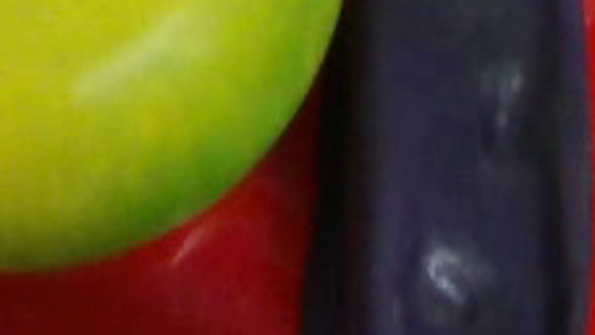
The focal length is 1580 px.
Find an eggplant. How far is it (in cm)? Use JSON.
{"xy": [444, 328], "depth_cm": 18.6}
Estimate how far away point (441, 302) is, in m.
0.187
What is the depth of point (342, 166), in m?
0.201
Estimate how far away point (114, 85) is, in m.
0.171
